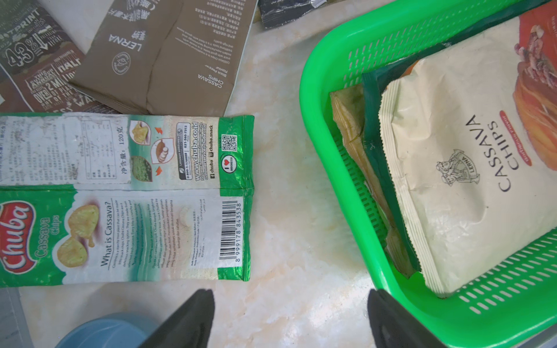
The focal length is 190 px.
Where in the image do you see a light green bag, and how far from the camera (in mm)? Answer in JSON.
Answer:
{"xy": [120, 196], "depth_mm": 216}

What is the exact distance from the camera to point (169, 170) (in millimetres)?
221

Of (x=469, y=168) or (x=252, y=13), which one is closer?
(x=469, y=168)

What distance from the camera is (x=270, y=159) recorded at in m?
0.25

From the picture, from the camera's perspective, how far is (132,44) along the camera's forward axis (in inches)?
8.86

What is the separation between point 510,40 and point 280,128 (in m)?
0.24

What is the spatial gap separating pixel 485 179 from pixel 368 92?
0.391 ft

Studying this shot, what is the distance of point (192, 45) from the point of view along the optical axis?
232mm

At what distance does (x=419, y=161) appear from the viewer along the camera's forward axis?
17.8cm

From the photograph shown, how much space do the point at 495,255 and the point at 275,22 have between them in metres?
0.33

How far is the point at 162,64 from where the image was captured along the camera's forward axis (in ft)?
0.74

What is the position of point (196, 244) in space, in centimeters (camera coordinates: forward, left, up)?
(22.6, 10.1, -6.8)

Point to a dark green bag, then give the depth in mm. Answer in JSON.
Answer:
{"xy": [374, 126], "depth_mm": 191}

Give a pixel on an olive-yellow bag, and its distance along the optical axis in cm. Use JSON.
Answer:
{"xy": [349, 120], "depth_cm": 20.6}

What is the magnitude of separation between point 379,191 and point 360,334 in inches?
6.14

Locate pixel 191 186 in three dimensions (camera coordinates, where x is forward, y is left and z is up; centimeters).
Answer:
(22.5, 10.8, -0.5)

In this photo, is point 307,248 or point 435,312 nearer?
point 435,312

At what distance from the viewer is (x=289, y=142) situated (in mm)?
249

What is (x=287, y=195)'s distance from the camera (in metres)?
0.24

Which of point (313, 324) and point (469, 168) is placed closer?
point (469, 168)
